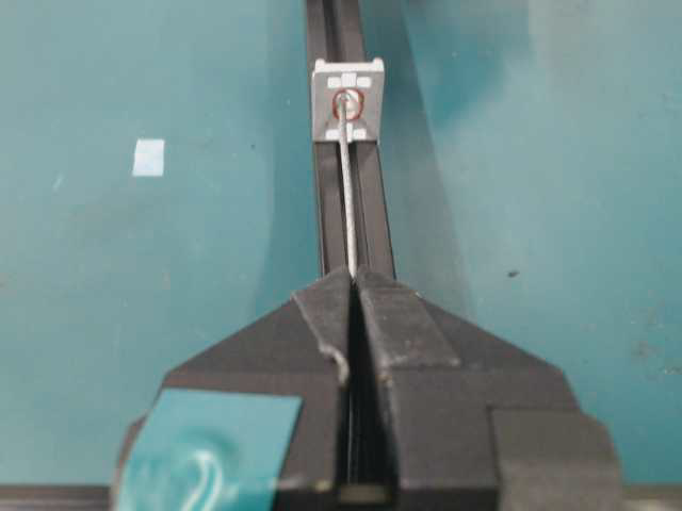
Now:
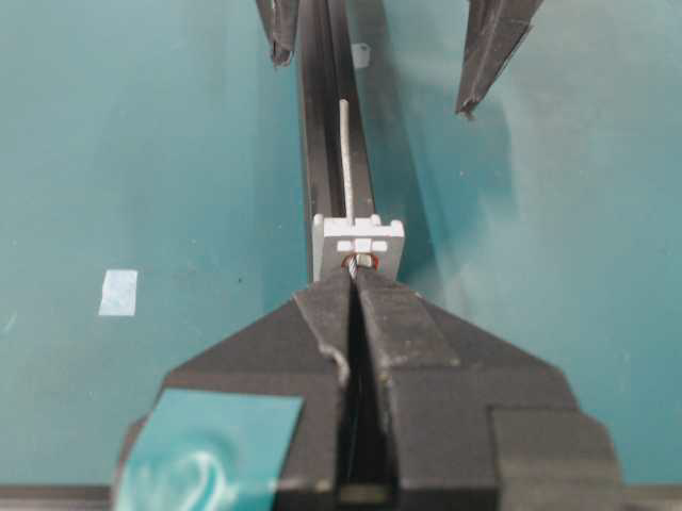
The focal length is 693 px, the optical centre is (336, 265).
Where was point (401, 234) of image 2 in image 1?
[381, 69]
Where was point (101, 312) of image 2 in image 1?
[134, 173]
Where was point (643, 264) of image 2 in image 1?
[620, 129]
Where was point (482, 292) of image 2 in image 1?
[469, 154]
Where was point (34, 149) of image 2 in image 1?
[70, 43]
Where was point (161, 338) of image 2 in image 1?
[185, 193]
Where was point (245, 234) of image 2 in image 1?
[257, 110]
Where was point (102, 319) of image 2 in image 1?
[135, 178]
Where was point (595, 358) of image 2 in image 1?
[569, 206]
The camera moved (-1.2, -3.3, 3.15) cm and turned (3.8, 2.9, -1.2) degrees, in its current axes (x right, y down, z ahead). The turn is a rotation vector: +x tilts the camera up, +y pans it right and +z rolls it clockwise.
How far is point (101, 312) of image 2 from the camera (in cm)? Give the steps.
Same point in image 1: (134, 173)
Lens distortion: small
With the camera's turn undone = (134, 173) rotated by (-3.8, -2.9, 1.2) degrees = (98, 214)
Parallax in y = 214 − 312 = -98 px
Pixels from centre = 214 − 265 = -51 px
Depth = (focal length × move down − pixels from centre × move ahead) ÷ parallax = (693 × (-3.3) − (-51) × 3.15) ÷ (-98) = (-2286.9 − (-160.65)) ÷ (-98) = -2126.25 ÷ (-98) = 21.7 cm
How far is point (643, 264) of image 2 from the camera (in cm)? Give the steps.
Same point in image 1: (620, 129)
Lens distortion: small
With the camera's turn undone = (620, 129) rotated by (-3.8, -2.9, 1.2) degrees = (579, 184)
Parallax in y = 184 − 264 = -80 px
Pixels from centre = 184 − 265 = -81 px
Depth = (focal length × move down − pixels from centre × move ahead) ÷ parallax = (693 × (-3.3) − (-81) × 3.15) ÷ (-80) = (-2286.9 − (-255.15)) ÷ (-80) = -2031.75 ÷ (-80) = 25.4 cm
